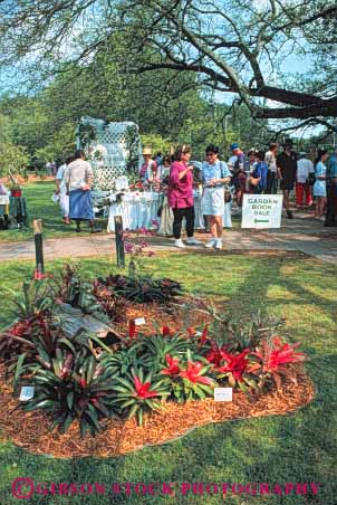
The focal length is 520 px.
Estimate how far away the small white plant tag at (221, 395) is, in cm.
356.0
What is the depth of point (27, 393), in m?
3.557
